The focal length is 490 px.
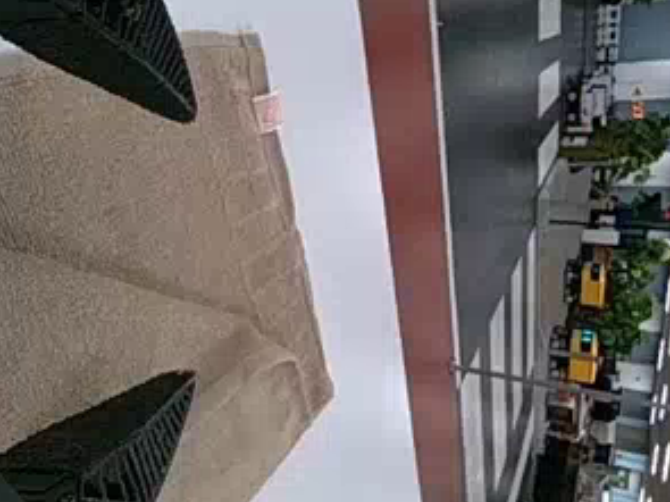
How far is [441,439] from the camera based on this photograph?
362.1cm

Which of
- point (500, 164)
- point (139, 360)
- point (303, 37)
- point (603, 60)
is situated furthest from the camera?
point (603, 60)

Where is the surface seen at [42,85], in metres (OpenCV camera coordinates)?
(-0.135, -0.077, 0.243)

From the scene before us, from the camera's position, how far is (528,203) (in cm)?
576.4

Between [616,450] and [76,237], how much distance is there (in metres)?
11.62

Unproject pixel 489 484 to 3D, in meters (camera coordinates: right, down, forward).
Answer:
(1.574, 2.382, 4.860)

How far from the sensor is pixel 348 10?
46.7 centimetres

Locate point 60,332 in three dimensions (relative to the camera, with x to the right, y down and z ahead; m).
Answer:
(-0.128, 0.038, 0.246)

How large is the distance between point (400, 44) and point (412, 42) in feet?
0.53

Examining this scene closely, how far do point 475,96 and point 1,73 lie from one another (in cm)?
379.2

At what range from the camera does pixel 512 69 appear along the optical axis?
15.055 feet

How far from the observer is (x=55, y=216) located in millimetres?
250

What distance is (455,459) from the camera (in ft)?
12.77

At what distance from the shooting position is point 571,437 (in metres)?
7.41

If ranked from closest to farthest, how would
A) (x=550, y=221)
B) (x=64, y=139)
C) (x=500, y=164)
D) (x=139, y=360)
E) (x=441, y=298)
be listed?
(x=64, y=139)
(x=139, y=360)
(x=441, y=298)
(x=500, y=164)
(x=550, y=221)

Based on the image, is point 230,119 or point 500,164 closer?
point 230,119

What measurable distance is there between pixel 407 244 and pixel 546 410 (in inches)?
242.54

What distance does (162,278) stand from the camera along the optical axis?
306 millimetres

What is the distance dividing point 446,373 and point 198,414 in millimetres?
3478

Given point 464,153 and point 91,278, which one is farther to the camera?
point 464,153

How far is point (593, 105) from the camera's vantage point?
809.9 cm

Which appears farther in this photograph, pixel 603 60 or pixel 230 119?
pixel 603 60

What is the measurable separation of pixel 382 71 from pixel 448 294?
1.73 metres
